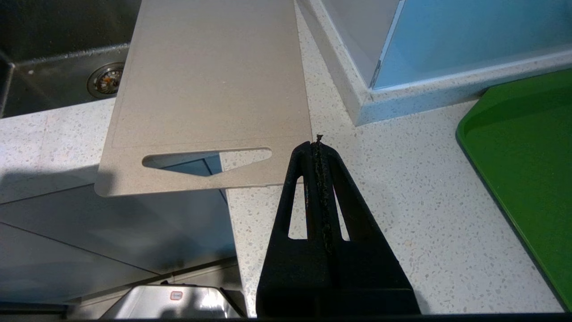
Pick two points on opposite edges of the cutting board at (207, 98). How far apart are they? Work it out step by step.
Real size ~ 25.3 cm
Opposite edges: (116, 98), (306, 98)
Apparent size = 306 - 116 = 190 px
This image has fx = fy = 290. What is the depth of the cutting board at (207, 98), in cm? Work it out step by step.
Depth = focal length * real size / apparent size = 290 * 25.3 / 190 = 38.6 cm
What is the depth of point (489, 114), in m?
0.35
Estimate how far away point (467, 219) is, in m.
0.30
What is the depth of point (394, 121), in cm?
36.3
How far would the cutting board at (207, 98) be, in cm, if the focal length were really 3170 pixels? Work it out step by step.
Depth = focal length * real size / apparent size = 3170 * 25.3 / 190 = 422.1 cm
